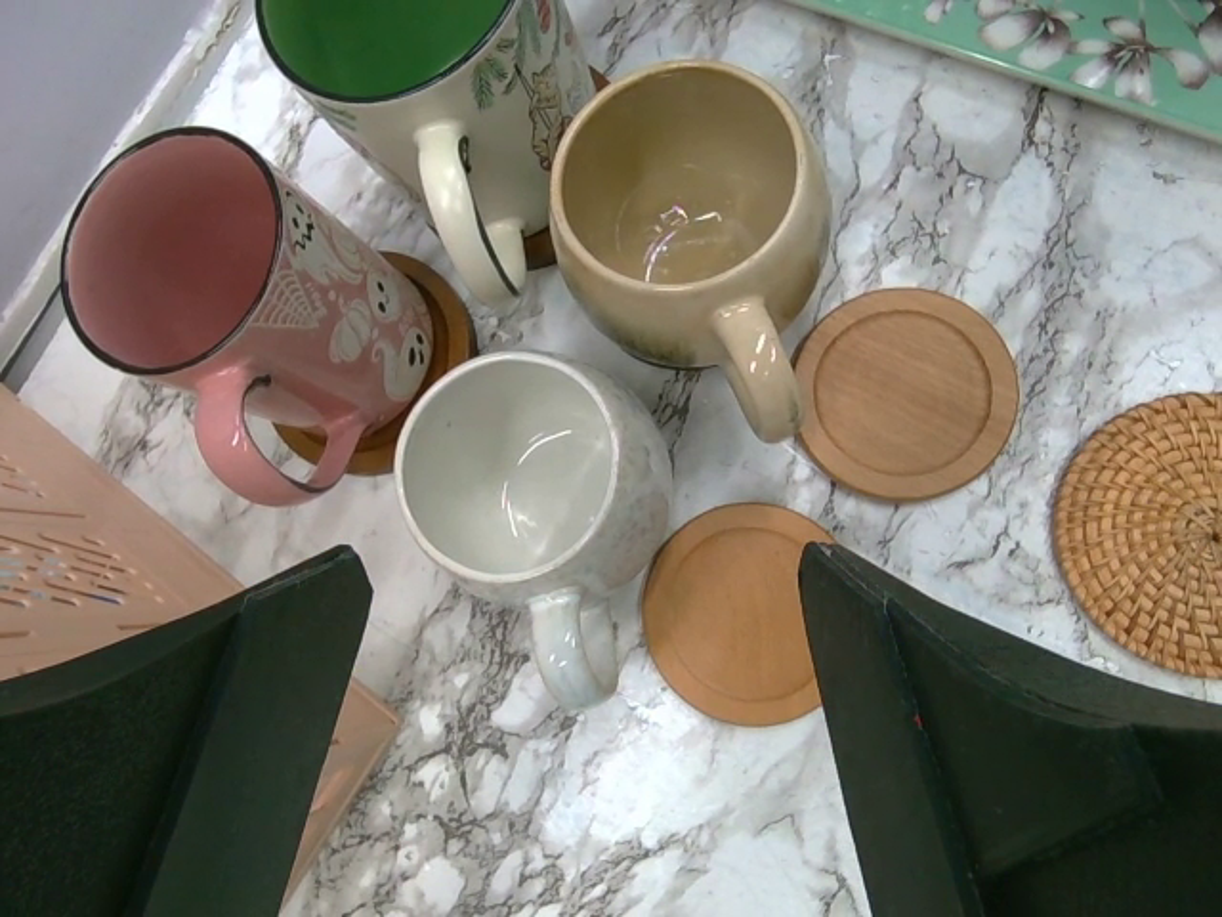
Between the tan mug at pixel 690,186 and the green mug at pixel 455,96, the more distant from the lens is the tan mug.
A grasp on the tan mug at pixel 690,186 requires a jaw opening of about 9 centimeters.
